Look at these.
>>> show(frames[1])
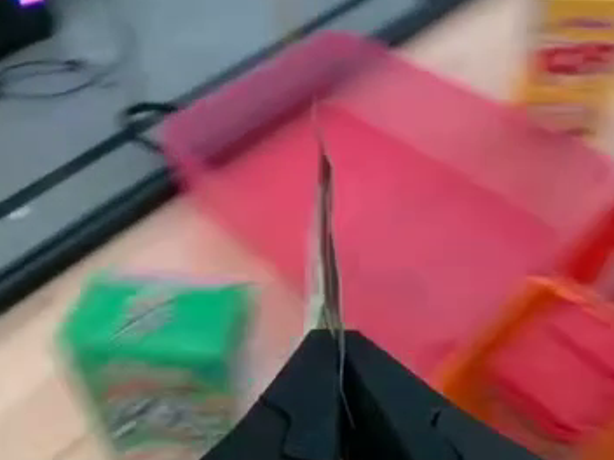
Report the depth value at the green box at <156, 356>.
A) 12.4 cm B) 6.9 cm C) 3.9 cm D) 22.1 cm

D

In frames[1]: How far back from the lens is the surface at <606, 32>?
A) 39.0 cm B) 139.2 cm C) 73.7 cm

A

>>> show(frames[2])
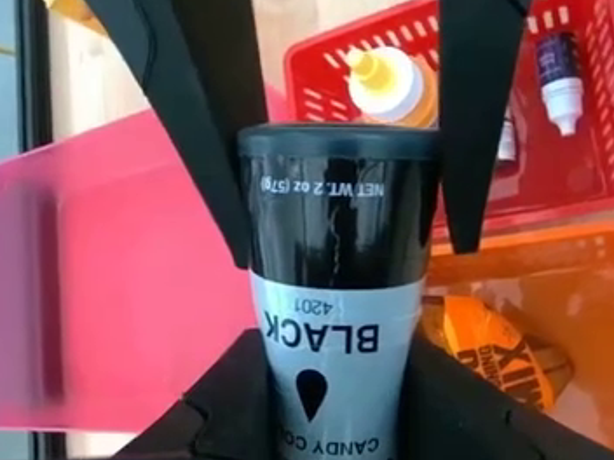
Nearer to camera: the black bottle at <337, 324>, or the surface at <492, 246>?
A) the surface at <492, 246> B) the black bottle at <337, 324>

B

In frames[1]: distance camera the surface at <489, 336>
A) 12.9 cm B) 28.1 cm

B

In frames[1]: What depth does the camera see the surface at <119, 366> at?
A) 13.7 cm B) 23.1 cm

B

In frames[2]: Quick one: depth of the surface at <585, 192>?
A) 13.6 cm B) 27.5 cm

B

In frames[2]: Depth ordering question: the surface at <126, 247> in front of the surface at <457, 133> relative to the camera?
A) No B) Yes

A

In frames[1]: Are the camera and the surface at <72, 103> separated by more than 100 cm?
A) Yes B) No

A

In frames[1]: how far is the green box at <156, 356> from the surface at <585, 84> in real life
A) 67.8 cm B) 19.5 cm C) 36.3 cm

C

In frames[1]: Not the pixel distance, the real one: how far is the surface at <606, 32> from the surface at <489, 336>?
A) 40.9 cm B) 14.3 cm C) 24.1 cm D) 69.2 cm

C

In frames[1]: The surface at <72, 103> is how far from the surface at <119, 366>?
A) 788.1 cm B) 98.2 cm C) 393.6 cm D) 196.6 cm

D

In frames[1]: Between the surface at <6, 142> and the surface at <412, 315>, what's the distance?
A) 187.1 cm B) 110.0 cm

A

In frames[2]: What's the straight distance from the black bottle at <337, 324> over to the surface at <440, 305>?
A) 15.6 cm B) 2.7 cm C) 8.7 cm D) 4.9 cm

A

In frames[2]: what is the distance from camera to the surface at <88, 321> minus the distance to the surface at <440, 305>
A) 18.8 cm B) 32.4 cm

A

